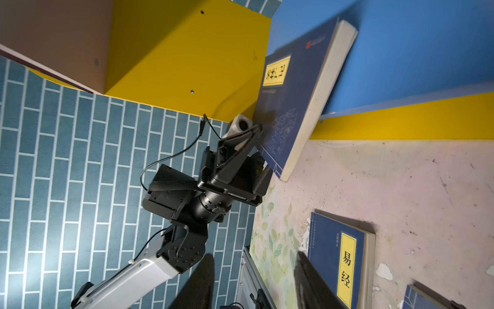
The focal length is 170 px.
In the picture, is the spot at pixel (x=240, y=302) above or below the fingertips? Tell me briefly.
The spot at pixel (x=240, y=302) appears below the fingertips in the picture.
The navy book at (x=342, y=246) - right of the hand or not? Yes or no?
Yes
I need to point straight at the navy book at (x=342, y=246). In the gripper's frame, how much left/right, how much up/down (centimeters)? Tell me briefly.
You'd move 14.5 centimeters right and 14.8 centimeters down.
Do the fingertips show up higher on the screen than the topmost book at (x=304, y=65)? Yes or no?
No.
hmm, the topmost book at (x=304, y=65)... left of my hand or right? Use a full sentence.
Compared with the jaws, the topmost book at (x=304, y=65) is off to the right.
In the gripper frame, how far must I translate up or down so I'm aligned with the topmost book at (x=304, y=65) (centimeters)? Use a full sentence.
Viewed through the wrist-mounted camera, the topmost book at (x=304, y=65) is displaced vertically from the gripper's boresight by 8.9 centimeters up.
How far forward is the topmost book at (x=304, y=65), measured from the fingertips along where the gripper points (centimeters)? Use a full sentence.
Projected onto the approach axis, the distance from the fingertips to the topmost book at (x=304, y=65) comes to 14.0 centimeters.
